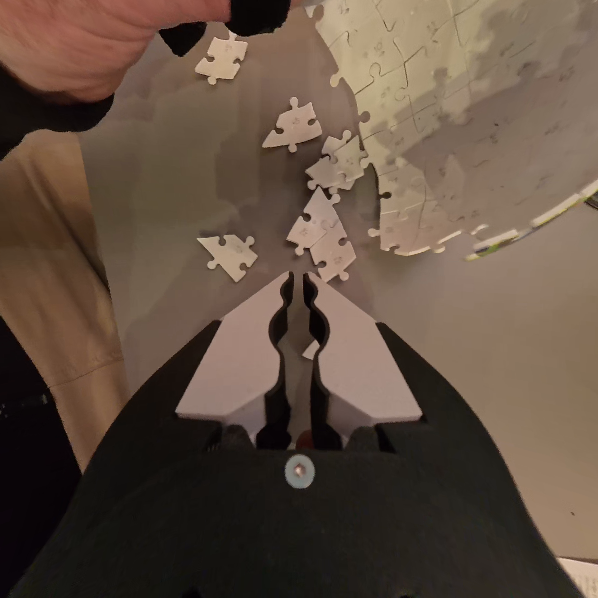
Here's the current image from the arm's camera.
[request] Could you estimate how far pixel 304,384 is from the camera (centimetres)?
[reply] 16.4 centimetres.
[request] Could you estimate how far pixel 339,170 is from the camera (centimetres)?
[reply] 16.6 centimetres.
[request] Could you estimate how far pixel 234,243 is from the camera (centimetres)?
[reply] 17.3 centimetres.
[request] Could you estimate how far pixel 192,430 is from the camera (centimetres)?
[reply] 6.0 centimetres.
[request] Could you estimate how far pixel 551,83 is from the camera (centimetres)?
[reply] 10.1 centimetres.
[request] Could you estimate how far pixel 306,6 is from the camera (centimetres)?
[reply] 10.9 centimetres.
